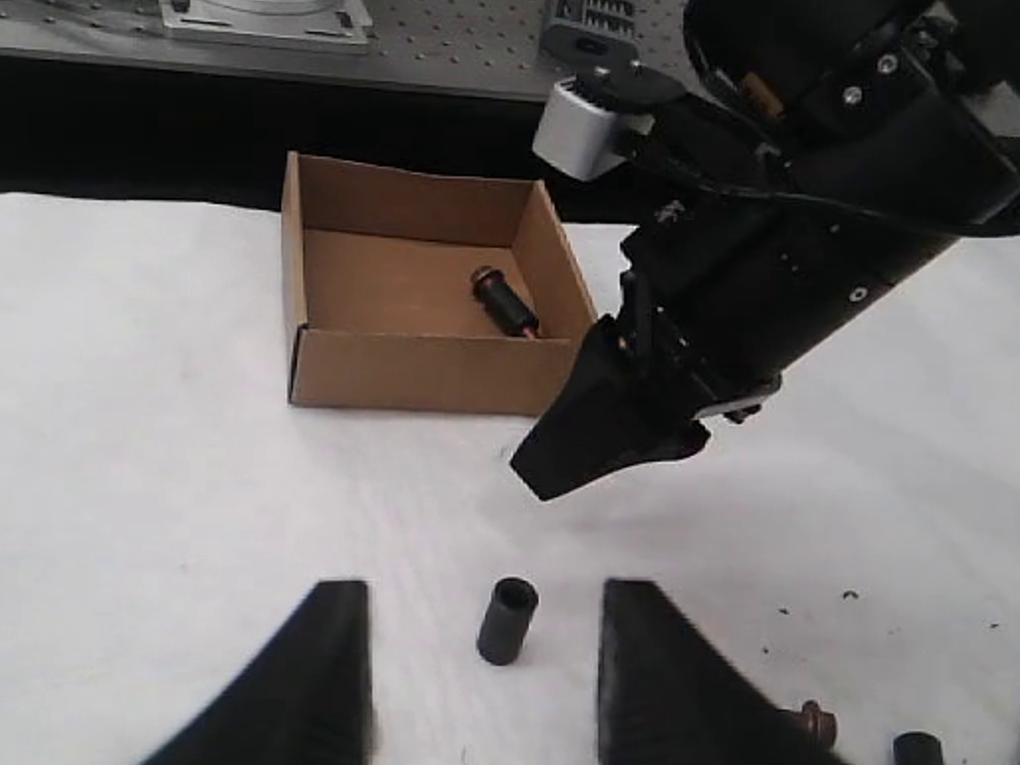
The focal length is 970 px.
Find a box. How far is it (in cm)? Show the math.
Position in the image: (418, 369)
Edges: (284, 278), (589, 293)
Size in the image = sqrt((589 - 284)**2 + (293 - 278)**2) = 305 px
Actual size ~ 15.5 cm
Depth = focal length * actual size / size in the image = 970 * 15.5 / 305 = 49.3 cm
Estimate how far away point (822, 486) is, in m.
0.511
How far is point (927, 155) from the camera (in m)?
0.276
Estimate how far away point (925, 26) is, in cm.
28.5
